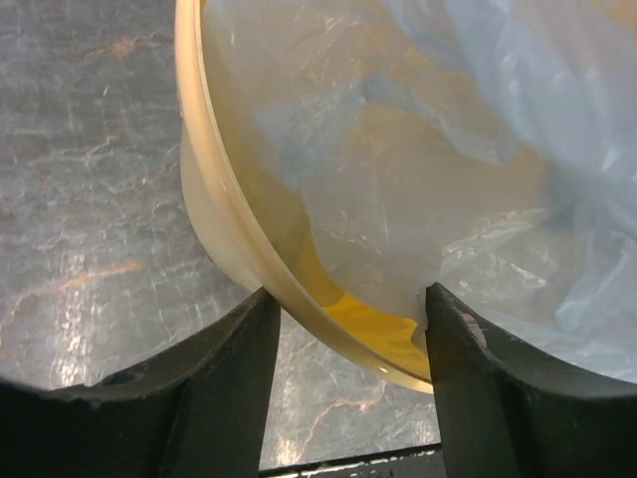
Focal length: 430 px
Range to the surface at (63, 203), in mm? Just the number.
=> 323
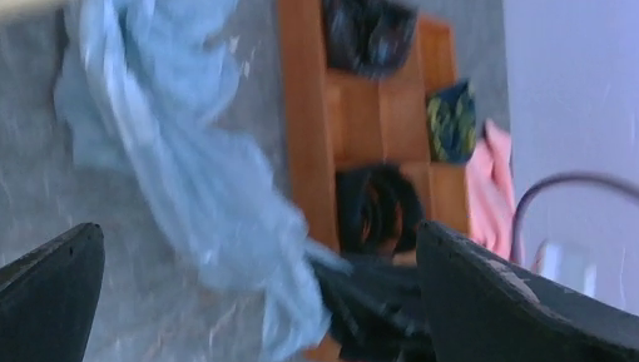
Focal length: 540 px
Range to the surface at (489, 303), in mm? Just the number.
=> 100
